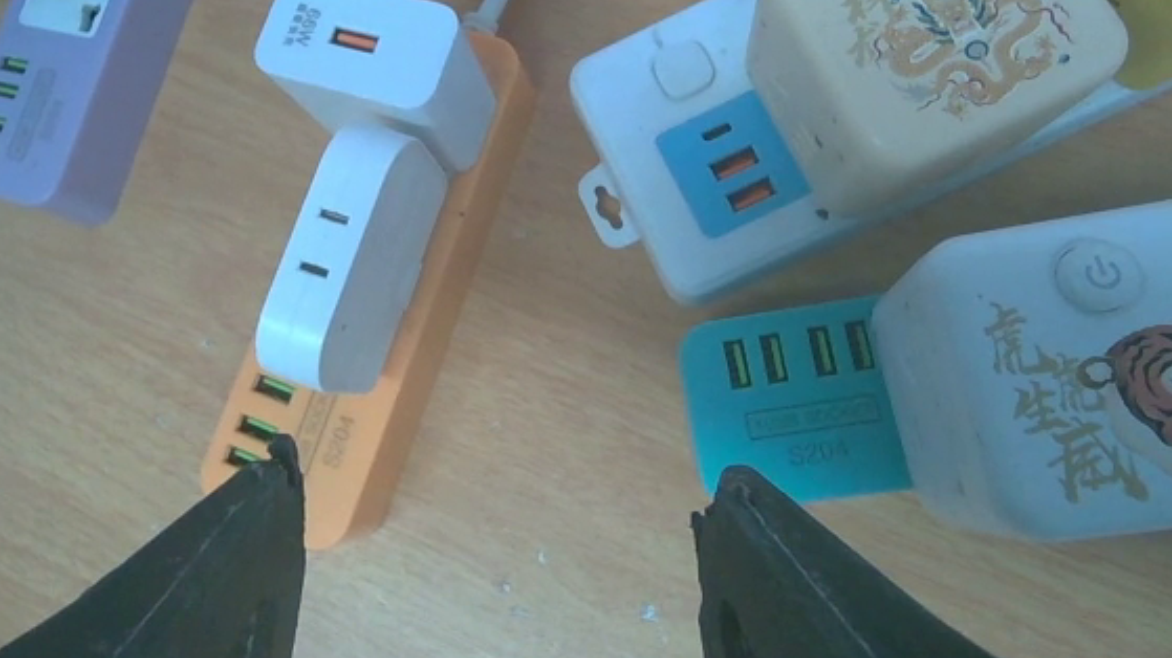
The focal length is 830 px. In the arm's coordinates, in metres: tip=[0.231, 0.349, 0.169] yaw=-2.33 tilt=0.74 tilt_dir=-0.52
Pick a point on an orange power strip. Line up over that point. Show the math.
Orange power strip: at (351, 439)
Going straight down, the gripper lands at: (616, 470)
Offset right in the image ≈ -0.072 m
Offset up in the image ≈ 0.009 m
Image right, in the arm's axes = (cos(yaw), sin(yaw)) = (cos(-2.33), sin(-2.33)) = (-0.688, -0.725)
Image up, in the arm's axes = (-sin(yaw), cos(yaw)) = (0.725, -0.688)
Move = offset right * image right + offset up * image up = -0.072 * (-0.688, -0.725) + 0.009 * (0.725, -0.688) = (0.056, 0.046) m
New position = tip + move = (0.231, 0.349) + (0.056, 0.046) = (0.287, 0.395) m
Length of the move = sqrt(0.056^2 + 0.046^2) = 0.072 m
Lined up before moving (within 0.02 m)? 0.072 >= 0.02, so no
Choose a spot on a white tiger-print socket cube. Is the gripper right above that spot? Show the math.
White tiger-print socket cube: at (929, 26)
Going straight down, the gripper lands at: (616, 470)
Offset right in the image ≈ 0.074 m
Offset up in the image ≈ 0.091 m
Image right, in the arm's axes = (cos(yaw), sin(yaw)) = (cos(-2.33), sin(-2.33)) = (-0.688, -0.725)
Image up, in the arm's axes = (-sin(yaw), cos(yaw)) = (0.725, -0.688)
Move = offset right * image right + offset up * image up = 0.074 * (-0.688, -0.725) + 0.091 * (0.725, -0.688) = (0.015, -0.116) m
New position = tip + move = (0.231, 0.349) + (0.015, -0.116) = (0.246, 0.233) m
Length of the move = sqrt(0.015^2 + (-0.116)^2) = 0.117 m
Lined up (within 0.02 m)? 0.117 >= 0.02, so no
